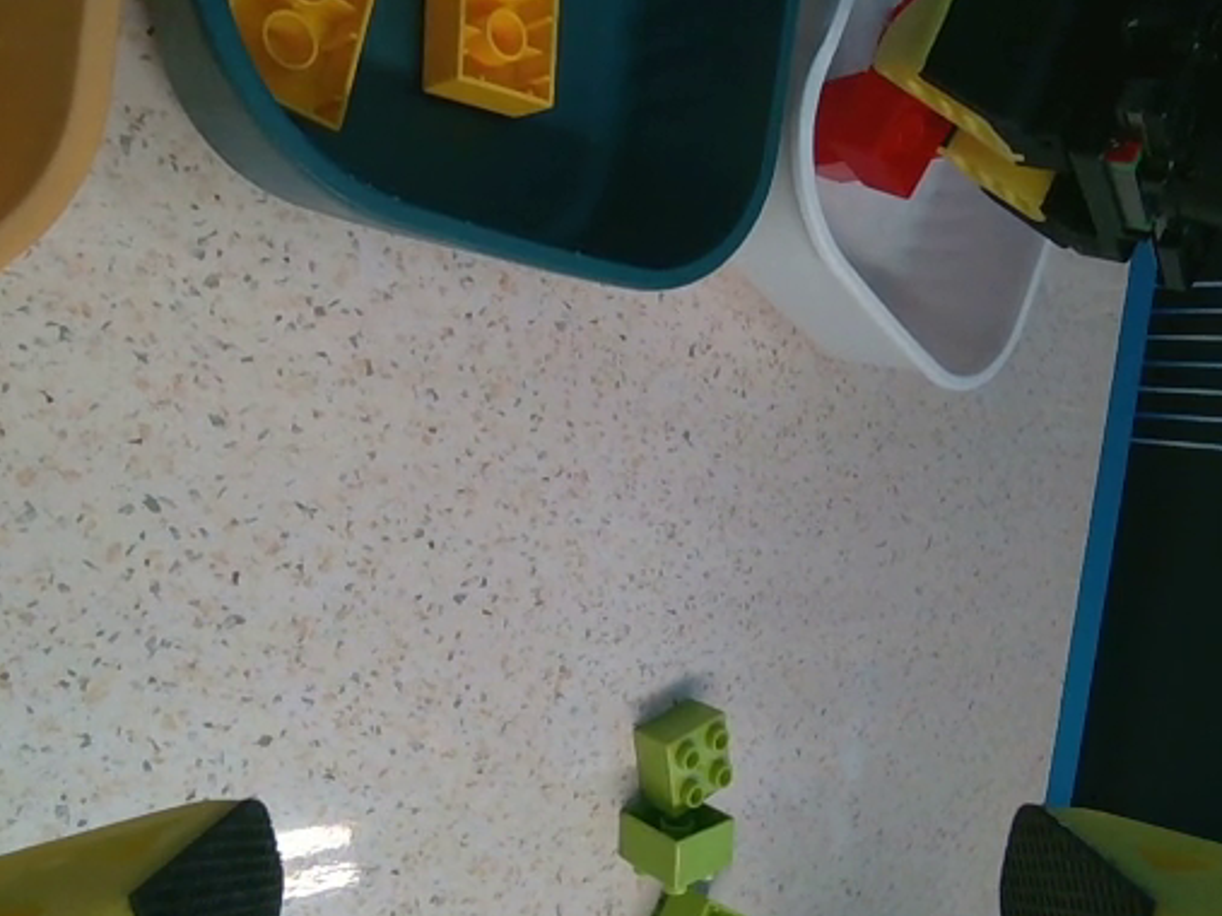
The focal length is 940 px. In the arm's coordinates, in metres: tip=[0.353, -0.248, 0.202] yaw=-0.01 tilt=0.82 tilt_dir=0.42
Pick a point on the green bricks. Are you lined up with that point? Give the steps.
Green bricks: at (683, 755)
Where the gripper would land if lowered straight down: (106, 557)
Offset right in the picture: about 0.179 m
Offset up in the picture: about -0.097 m
Picture right, in the arm's axes = (cos(yaw), sin(yaw)) = (cos(-0.01), sin(-0.01)) = (1.000, -0.010)
Picture up, in the arm's axes = (-sin(yaw), cos(yaw)) = (0.010, 1.000)
Move = offset right * picture right + offset up * picture up = 0.179 * (1.000, -0.010) + (-0.097) * (0.010, 1.000) = (0.178, -0.099) m
New position = tip + move = (0.353, -0.248) + (0.178, -0.099) = (0.531, -0.347) m
Length of the move = sqrt(0.178^2 + (-0.099)^2) = 0.204 m
Lined up (within 0.02 m)? 0.204 >= 0.02, so no
